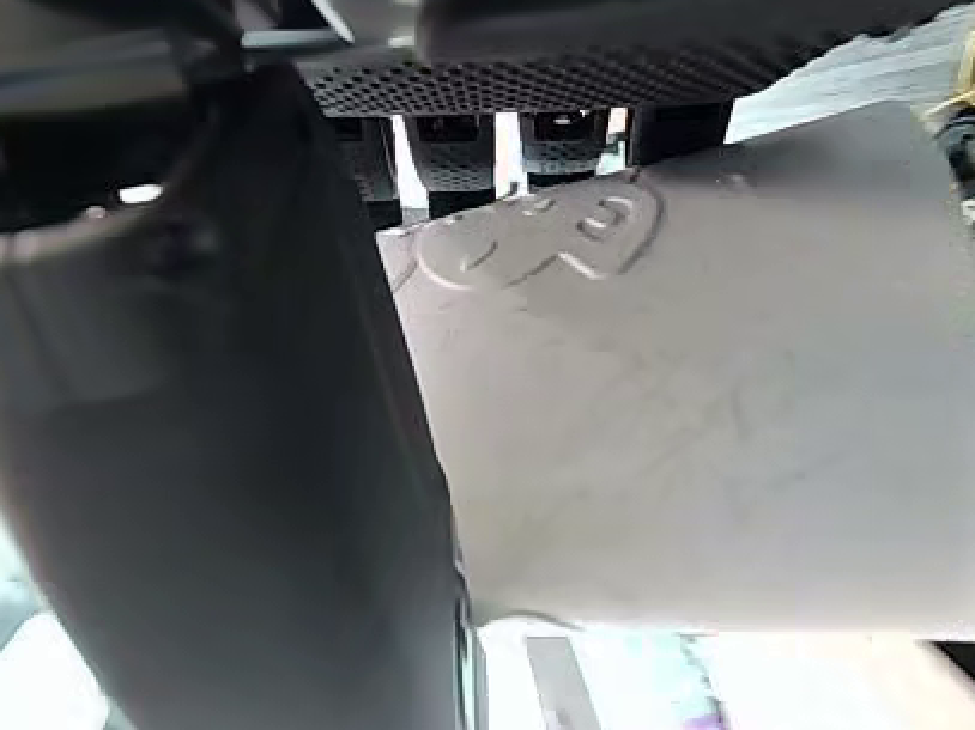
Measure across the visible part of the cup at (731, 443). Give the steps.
Real size: about 6.4 cm
Edges: (661, 166), (779, 630)
Apparent size = sqrt((779 - 661)^2 + (630 - 166)^2) = 479 px
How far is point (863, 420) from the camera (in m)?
0.083
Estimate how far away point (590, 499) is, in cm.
8.8
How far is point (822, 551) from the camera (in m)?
0.086
